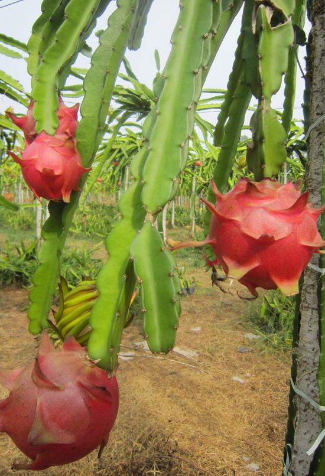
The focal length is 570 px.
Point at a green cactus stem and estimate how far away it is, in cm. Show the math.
Location: (116, 279)
Edges: (100, 365), (143, 147)
Apparent span = sqrt((143 - 100)^2 + (365 - 147)^2) = 222 px
Real span ≈ 25.0 cm
Distance = focal length * real span / apparent span = 570 * 25.0 / 222 = 64.2 cm
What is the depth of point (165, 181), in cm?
64.3
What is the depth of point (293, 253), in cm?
58.9
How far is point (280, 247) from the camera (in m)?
0.59
